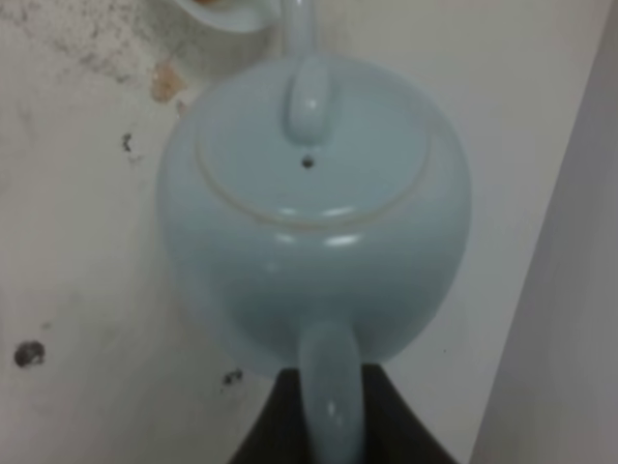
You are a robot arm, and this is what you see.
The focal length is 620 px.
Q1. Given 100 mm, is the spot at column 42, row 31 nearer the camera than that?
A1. No.

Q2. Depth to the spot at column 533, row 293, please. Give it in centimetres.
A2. I'd say 42.2 cm.

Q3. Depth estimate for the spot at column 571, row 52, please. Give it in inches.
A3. I'd say 15.7 in.

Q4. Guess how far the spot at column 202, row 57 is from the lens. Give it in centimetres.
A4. The depth is 23.6 cm.

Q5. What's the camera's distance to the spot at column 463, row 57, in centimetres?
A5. Close to 33.3 cm.

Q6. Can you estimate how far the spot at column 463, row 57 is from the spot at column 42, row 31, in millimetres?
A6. About 215 mm.

